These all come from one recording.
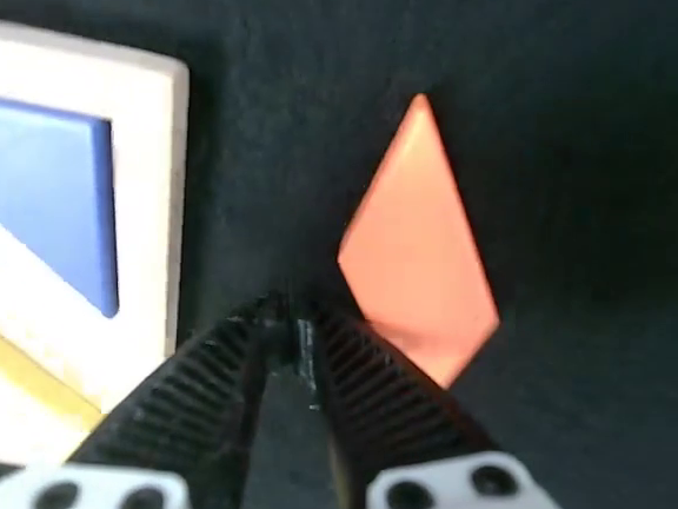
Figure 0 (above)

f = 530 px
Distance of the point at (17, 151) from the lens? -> Looks like 4 inches.
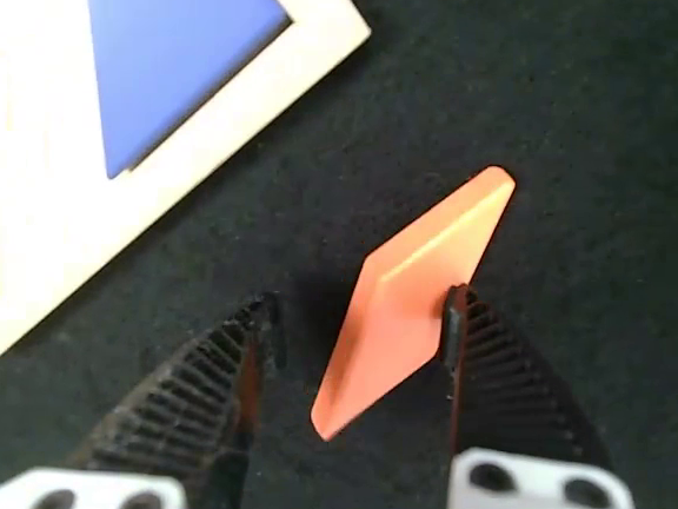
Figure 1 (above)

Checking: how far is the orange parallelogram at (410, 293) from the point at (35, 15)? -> Close to 4 inches.
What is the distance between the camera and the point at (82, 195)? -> Looks like 4 inches.
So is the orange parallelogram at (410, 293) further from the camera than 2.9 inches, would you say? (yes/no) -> yes
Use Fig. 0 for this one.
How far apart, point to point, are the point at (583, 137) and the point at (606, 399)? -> Around 3 inches, point to point.
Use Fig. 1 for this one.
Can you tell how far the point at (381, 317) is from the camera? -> Roughly 5 inches from the viewpoint.
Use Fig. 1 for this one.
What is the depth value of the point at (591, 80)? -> Estimated at 4 inches.
